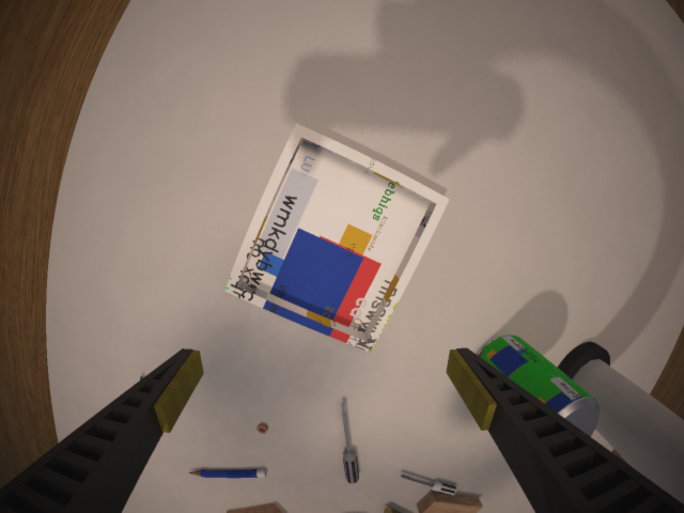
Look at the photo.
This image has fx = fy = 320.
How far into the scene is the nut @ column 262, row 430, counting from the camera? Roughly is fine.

28 cm, roughly.

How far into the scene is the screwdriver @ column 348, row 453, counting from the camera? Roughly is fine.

28 cm, roughly.

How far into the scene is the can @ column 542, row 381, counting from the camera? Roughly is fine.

20 cm, roughly.

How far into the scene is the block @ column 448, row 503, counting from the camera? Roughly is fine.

30 cm, roughly.

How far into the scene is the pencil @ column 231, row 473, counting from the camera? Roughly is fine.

29 cm, roughly.

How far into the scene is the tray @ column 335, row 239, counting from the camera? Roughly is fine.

25 cm, roughly.

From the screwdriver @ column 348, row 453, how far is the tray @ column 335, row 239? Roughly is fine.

21 cm or so.

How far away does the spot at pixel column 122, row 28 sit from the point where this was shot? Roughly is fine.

Its depth is about 20 cm.

